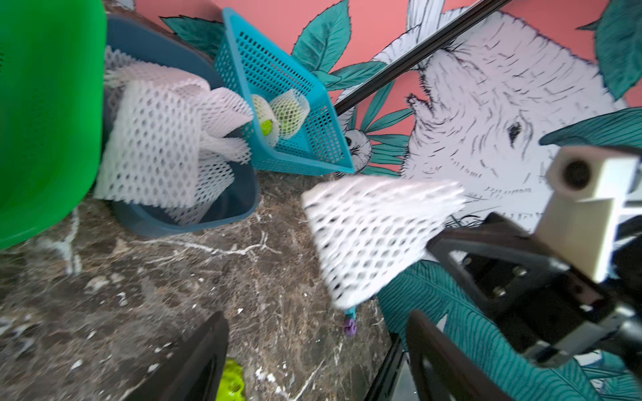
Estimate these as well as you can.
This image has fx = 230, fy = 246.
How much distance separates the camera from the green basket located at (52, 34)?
20.9 centimeters
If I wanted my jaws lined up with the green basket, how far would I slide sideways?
24.6 centimeters to the left
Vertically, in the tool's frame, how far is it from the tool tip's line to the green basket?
11.9 centimeters up
